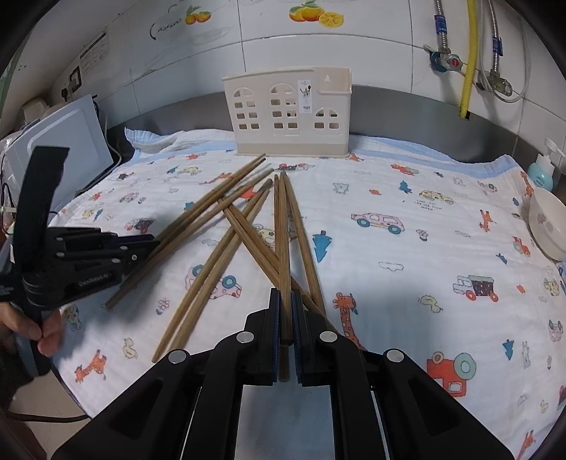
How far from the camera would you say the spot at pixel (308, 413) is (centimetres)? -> 9.6 cm
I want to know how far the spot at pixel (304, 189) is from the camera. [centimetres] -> 25.5 cm
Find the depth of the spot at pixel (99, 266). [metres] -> 0.114 m
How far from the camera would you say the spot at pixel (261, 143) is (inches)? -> 12.9 in
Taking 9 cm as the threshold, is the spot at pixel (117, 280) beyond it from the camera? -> yes
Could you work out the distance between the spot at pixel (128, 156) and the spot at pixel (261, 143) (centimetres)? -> 48.3 cm
